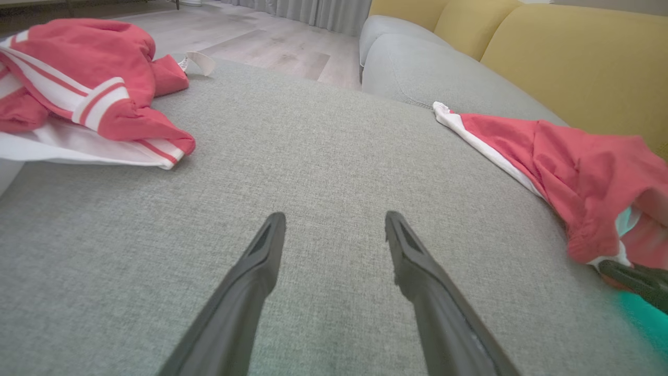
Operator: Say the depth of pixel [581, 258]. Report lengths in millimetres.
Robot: I'd say 181 millimetres.
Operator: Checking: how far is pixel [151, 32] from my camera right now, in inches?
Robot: 62.4 inches.
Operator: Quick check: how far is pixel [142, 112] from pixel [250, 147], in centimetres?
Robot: 7.4 centimetres or so.
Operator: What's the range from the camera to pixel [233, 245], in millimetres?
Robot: Around 142 millimetres.
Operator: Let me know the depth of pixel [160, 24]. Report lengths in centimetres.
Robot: Approximately 176.6 centimetres.
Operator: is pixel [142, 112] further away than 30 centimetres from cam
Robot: No.
